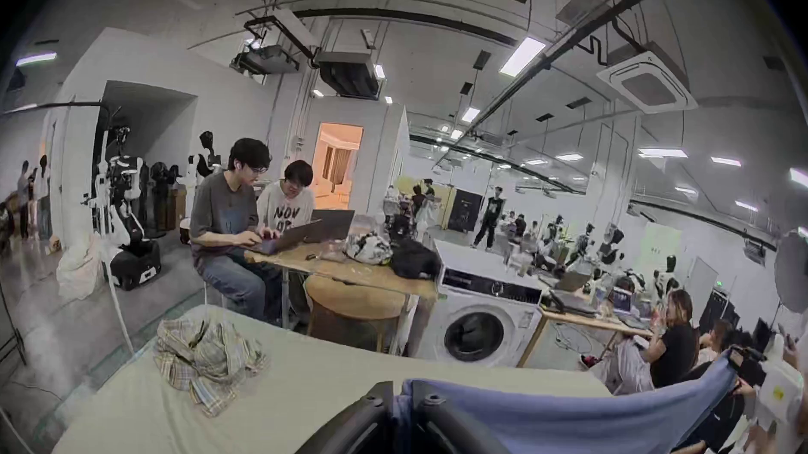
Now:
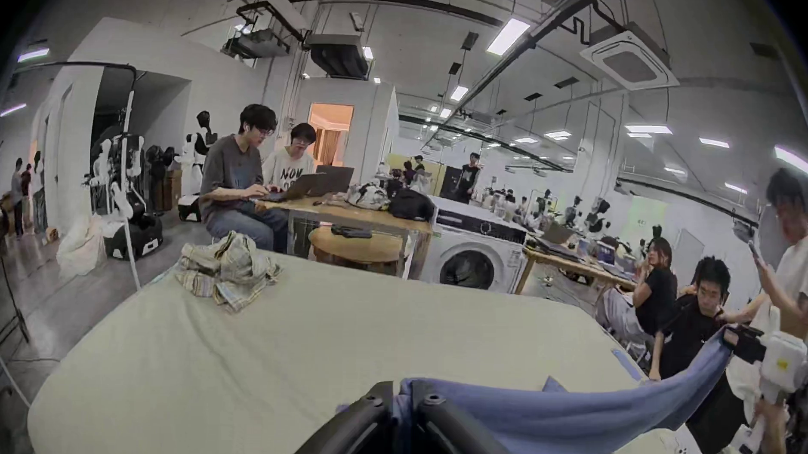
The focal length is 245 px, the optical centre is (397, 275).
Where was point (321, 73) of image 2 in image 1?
[330, 92]
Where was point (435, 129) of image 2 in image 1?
[446, 150]
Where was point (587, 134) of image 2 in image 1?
[600, 157]
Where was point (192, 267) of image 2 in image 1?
[169, 350]
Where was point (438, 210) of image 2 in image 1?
[445, 269]
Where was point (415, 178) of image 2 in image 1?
[424, 204]
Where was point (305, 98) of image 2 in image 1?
[314, 117]
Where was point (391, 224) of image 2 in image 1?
[391, 285]
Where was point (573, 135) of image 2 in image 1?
[585, 158]
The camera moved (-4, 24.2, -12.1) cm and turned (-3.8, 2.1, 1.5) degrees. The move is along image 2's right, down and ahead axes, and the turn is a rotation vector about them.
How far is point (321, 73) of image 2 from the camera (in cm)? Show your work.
In image 1: (330, 92)
Lens distortion: too large to triangulate
Estimated depth ≈ 445.0 cm
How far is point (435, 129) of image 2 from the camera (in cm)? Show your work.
In image 1: (446, 150)
Lens distortion: too large to triangulate
Estimated depth ≈ 658.5 cm
